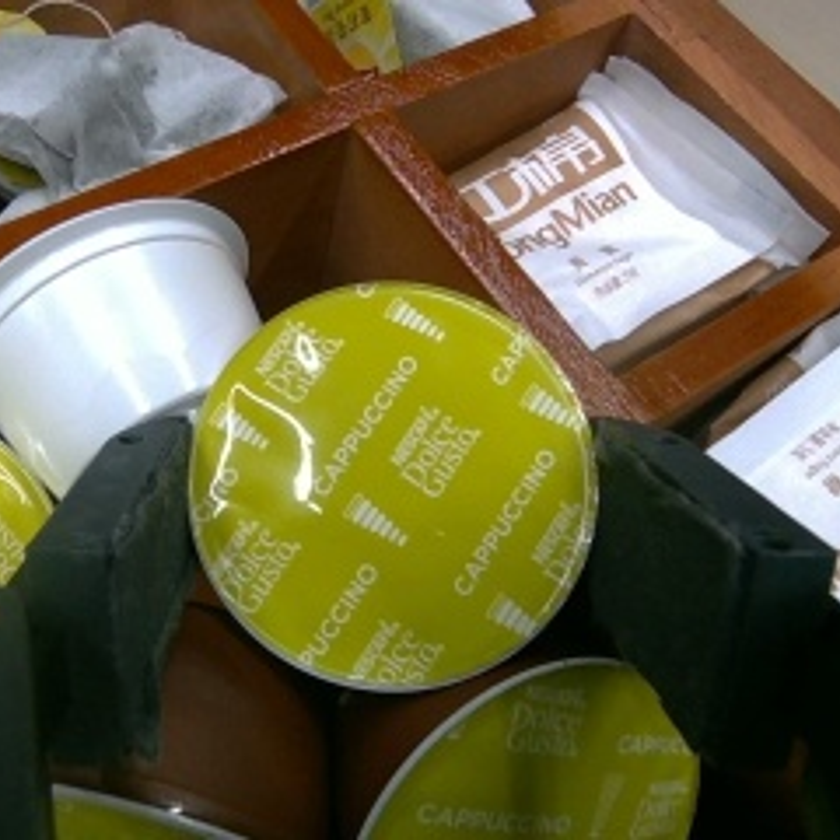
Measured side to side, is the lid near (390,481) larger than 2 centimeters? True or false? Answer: True.
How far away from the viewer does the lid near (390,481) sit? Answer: 0.083 meters.
